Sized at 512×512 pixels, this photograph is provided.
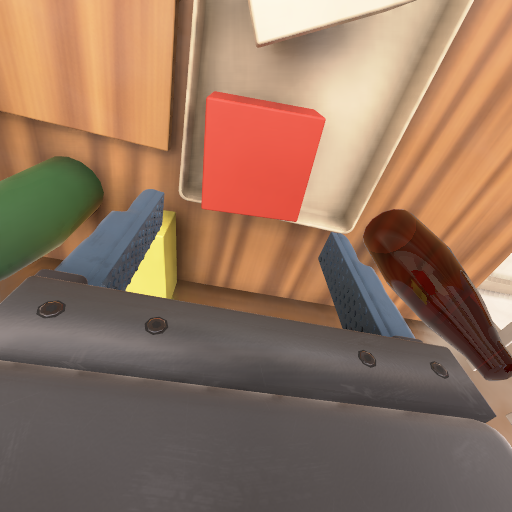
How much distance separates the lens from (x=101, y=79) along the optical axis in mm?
245

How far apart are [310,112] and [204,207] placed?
11.8 cm

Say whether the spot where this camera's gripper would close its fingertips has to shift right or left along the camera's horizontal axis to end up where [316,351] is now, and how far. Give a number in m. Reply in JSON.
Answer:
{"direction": "right", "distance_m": 0.019}

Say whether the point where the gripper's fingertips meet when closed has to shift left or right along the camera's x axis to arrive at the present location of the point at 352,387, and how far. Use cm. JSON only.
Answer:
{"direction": "right", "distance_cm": 2.6}

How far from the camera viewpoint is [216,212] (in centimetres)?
33.9

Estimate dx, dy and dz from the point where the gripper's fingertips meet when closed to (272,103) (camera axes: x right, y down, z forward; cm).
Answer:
(1.8, -11.0, 6.9)

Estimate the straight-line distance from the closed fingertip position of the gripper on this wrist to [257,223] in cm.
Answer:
19.9

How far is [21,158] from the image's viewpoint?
297mm

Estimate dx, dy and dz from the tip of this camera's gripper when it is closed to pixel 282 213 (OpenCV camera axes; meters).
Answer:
(0.029, -0.023, 0.095)

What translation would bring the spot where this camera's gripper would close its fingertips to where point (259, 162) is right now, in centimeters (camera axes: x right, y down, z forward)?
(0.8, -6.1, 6.7)

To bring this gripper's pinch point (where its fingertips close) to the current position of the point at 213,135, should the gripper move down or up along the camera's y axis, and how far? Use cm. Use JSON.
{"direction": "up", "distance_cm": 7.7}

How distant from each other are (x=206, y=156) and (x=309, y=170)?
0.09 meters

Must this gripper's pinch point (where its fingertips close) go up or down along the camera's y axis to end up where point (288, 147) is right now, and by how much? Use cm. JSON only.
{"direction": "up", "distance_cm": 7.0}

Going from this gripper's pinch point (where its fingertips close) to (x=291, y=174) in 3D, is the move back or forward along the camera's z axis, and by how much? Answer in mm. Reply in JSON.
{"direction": "forward", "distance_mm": 73}

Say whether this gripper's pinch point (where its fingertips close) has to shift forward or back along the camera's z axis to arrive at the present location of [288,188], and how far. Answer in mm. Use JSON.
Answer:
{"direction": "forward", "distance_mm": 81}

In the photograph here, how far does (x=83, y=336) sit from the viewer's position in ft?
0.17

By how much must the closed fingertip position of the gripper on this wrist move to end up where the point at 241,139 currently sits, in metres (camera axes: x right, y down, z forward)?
(-0.007, -0.075, 0.057)

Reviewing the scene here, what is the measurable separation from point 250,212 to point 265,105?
0.283 ft

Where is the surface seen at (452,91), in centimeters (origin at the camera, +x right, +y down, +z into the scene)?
(19.4, -16.2, 26.5)

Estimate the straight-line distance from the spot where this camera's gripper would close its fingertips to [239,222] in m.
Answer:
0.20
